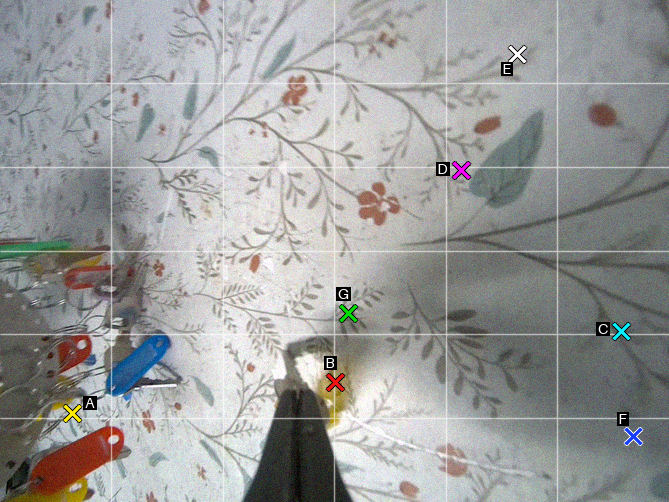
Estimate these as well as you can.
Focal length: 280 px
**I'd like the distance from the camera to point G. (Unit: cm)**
It's 14.1 cm away.

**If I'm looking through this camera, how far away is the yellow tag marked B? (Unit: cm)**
Close to 14.5 cm.

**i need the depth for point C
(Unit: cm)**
Estimated at 10.2 cm.

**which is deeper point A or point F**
Point A sits farther back.

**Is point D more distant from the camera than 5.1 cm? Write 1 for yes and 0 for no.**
1

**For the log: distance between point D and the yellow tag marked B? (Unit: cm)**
Roughly 10.9 cm in a straight line.

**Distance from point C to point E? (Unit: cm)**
approx 9.4 cm

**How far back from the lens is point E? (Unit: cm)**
The camera is 11.0 cm from point E.

